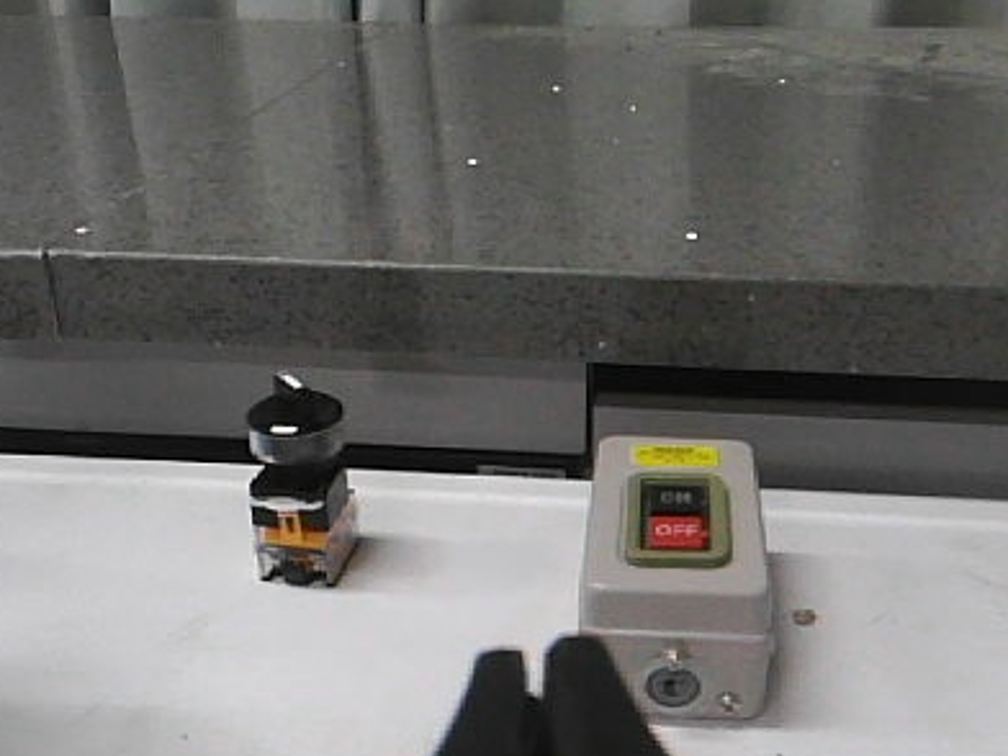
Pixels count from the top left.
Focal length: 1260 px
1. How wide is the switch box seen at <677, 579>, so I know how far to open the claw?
0.056 m
